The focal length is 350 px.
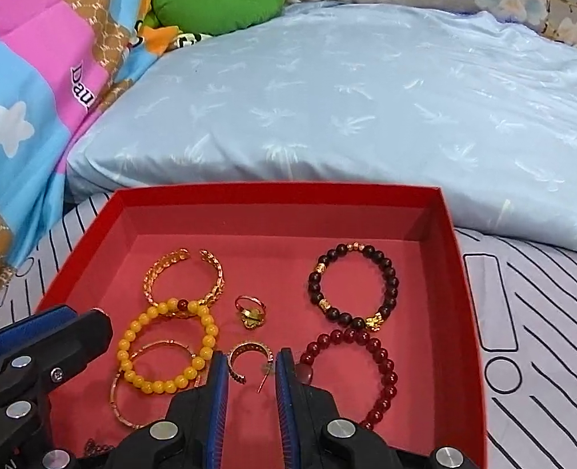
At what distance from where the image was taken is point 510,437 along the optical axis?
137 millimetres

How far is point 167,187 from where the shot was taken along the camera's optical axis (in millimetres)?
247

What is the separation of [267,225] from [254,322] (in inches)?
3.02

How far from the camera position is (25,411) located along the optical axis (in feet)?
0.185

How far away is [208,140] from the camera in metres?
0.311

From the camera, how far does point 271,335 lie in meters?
0.203

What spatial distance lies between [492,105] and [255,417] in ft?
1.318

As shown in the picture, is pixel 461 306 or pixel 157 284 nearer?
pixel 461 306

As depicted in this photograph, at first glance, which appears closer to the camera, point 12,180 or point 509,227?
point 509,227

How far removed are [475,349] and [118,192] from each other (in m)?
0.259

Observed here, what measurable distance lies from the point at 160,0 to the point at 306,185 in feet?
2.403

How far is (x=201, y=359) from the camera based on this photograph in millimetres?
185

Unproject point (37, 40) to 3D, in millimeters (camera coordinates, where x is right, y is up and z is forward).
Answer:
(-302, 260, 313)

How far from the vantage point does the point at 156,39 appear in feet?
1.975

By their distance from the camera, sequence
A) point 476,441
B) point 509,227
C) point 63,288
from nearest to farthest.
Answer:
1. point 476,441
2. point 63,288
3. point 509,227

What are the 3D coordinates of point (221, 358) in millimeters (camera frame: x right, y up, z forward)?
(-22, -41, 111)

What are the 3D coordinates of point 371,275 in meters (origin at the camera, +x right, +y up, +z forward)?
(0.055, -0.026, 0.228)

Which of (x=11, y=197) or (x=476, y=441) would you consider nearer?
(x=476, y=441)

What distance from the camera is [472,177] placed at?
0.822ft

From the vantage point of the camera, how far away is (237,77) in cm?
44.5

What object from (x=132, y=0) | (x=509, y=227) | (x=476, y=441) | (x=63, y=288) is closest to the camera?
(x=476, y=441)

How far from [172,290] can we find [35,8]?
0.440 m
